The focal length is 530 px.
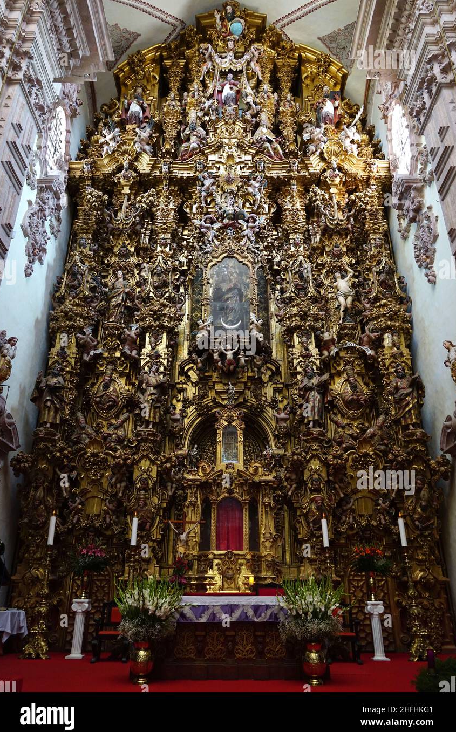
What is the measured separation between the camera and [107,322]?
45.1 feet

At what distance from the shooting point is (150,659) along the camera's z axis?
666cm

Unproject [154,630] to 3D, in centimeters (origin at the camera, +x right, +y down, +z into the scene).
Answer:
(-90, 325, 655)

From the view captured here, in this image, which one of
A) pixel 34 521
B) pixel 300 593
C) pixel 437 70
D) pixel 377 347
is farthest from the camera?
pixel 377 347

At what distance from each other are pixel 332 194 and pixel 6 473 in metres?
11.3

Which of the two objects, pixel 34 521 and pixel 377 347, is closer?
pixel 34 521

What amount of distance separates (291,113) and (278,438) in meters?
10.4

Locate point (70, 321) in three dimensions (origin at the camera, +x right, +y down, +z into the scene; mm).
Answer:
(-3871, -1092, 13138)

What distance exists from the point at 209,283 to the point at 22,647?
9361 mm

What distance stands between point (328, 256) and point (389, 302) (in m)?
2.45

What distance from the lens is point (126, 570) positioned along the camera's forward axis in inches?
442

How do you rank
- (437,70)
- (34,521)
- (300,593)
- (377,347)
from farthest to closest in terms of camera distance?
(377,347), (34,521), (437,70), (300,593)

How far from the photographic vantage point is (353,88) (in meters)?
17.5

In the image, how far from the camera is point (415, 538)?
10879mm

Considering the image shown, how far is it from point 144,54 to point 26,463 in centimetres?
1404

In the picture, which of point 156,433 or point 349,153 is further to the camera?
point 349,153

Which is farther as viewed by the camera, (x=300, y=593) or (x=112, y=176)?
(x=112, y=176)

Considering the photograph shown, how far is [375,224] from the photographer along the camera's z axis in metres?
14.8

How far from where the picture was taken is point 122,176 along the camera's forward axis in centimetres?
1530

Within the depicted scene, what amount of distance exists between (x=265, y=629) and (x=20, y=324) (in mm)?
7899

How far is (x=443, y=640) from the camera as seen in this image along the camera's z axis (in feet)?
33.0

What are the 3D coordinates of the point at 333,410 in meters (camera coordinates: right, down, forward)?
(2.59, 1.10, 13.08)

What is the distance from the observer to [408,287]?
541 inches
